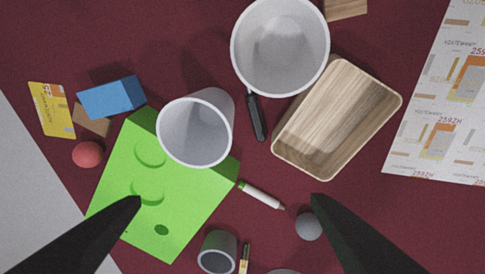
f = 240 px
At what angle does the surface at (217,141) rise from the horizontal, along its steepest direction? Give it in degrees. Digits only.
82

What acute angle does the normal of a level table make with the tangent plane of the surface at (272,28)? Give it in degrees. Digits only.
90

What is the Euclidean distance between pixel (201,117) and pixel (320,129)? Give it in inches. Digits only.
6

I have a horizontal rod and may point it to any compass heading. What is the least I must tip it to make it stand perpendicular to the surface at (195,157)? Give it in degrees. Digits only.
8

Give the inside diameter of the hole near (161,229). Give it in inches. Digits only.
1

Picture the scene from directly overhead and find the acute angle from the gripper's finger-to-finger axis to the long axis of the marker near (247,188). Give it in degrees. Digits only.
30

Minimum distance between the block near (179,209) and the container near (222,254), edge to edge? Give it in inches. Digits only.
1

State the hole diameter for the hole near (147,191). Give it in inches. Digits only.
2

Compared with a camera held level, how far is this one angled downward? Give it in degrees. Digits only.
63

